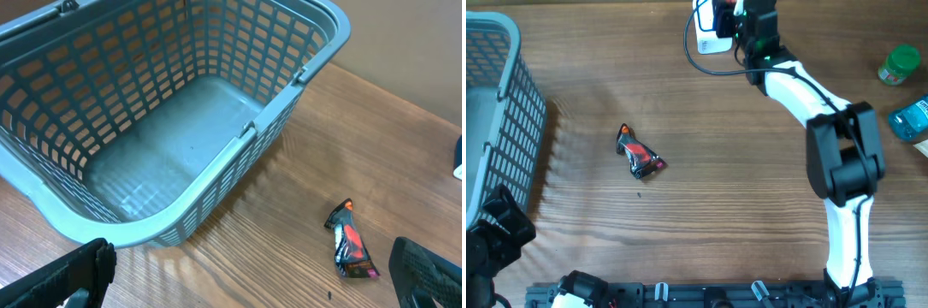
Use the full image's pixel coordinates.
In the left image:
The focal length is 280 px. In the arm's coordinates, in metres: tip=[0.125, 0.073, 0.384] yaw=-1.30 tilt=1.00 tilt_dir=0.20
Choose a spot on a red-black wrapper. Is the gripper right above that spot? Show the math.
Red-black wrapper: at (353, 251)
Where the gripper would land: (220, 306)
Error right in the image ≈ 0.225 m
Error up in the image ≈ 0.087 m
Image right, in the arm's axes = (cos(yaw), sin(yaw)) = (cos(-1.30), sin(-1.30)) = (0.267, -0.964)
Image up, in the arm's axes = (-sin(yaw), cos(yaw)) = (0.964, 0.267)
Move = error right * image right + error up * image up = 0.225 * (0.267, -0.964) + 0.087 * (0.964, 0.267) = (0.144, -0.194) m
New position = tip + move = (0.125, 0.073) + (0.144, -0.194) = (0.269, -0.121) m
Length of the move = sqrt(0.144^2 + (-0.194)^2) = 0.242 m
Lined up (within 0.02 m)? 0.242 >= 0.02, so no
